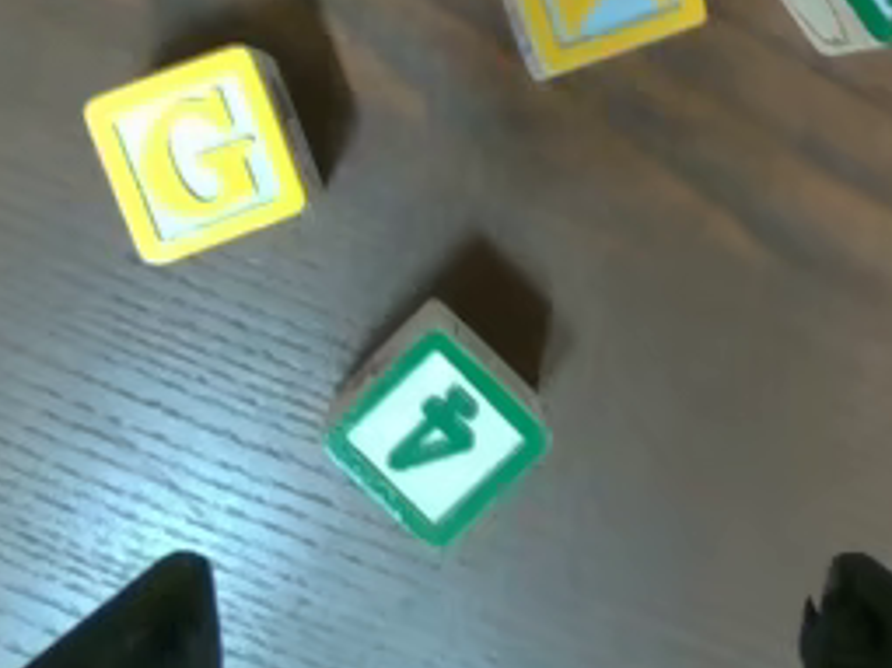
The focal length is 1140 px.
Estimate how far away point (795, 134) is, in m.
0.23
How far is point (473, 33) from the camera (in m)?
0.22
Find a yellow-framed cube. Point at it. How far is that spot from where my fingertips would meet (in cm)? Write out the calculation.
Where the fingertips would meet: at (493, 620), depth ≈ 9.5 cm
Yellow-framed cube: at (197, 131), depth ≈ 19.2 cm
Forward = object depth - fingertip depth = 19.2 - 9.5 = 9.7 cm
Right of the fingertips ≈ -5.1 cm
Down from the fingertips ≈ -4.8 cm
Straight-line distance = √(forward² + right² + down²) = √(9.7² + (-5.1)² + (-4.8)²) = 12.0 cm
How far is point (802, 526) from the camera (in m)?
0.23
